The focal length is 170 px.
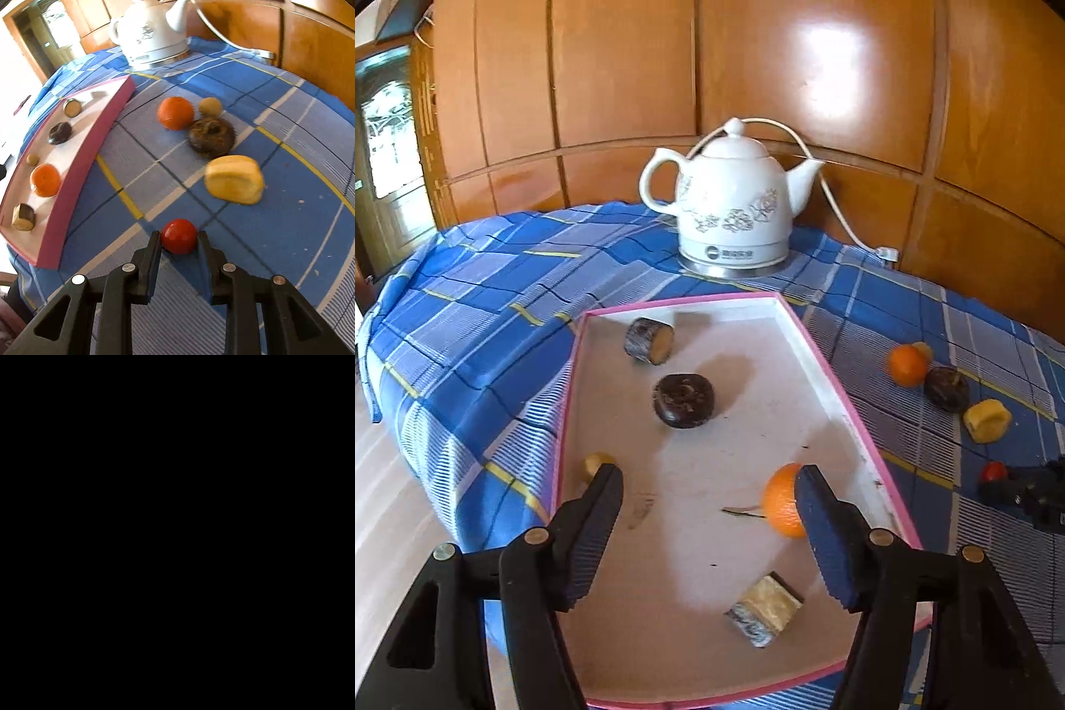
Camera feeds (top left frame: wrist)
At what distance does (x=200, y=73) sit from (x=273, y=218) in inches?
9.65

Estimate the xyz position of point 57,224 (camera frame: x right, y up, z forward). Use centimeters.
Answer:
(-11.7, -4.4, 12.8)

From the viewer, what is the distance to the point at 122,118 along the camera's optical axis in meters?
0.21

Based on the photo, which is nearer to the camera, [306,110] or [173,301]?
[173,301]

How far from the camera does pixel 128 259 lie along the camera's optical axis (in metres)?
0.12

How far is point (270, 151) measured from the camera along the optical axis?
0.15 meters

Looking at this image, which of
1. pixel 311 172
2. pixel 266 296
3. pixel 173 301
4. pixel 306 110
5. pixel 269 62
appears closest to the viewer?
pixel 266 296

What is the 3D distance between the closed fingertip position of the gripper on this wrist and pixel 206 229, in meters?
0.02

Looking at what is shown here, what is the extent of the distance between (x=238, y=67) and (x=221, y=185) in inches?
9.86

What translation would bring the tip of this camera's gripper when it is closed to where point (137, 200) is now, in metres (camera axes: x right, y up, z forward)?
(-0.038, 0.026, 0.022)

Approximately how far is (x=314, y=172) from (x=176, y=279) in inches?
6.48

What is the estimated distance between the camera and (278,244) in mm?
108

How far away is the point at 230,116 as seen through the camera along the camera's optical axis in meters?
0.18

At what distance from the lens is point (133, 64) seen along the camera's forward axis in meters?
0.31

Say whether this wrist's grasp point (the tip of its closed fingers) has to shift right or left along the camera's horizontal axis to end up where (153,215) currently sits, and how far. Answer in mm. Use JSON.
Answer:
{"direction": "left", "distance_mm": 22}

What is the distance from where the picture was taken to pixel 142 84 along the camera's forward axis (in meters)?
0.26

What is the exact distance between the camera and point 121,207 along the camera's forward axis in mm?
147

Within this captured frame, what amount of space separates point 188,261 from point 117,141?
6.14 inches

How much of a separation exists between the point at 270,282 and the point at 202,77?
273 millimetres

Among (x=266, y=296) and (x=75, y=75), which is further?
(x=75, y=75)

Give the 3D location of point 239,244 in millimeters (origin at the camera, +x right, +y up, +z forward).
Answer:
(48, -51, 115)

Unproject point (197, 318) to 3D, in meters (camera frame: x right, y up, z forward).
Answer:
(0.015, -0.103, 0.090)

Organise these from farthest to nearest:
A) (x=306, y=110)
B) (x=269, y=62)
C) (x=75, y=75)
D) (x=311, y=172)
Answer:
(x=75, y=75) > (x=269, y=62) > (x=306, y=110) > (x=311, y=172)

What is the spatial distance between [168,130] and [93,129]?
8.8 cm

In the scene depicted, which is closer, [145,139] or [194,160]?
[194,160]

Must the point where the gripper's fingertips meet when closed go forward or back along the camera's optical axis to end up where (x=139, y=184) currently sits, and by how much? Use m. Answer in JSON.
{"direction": "forward", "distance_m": 0.031}

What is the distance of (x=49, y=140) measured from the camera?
210 mm
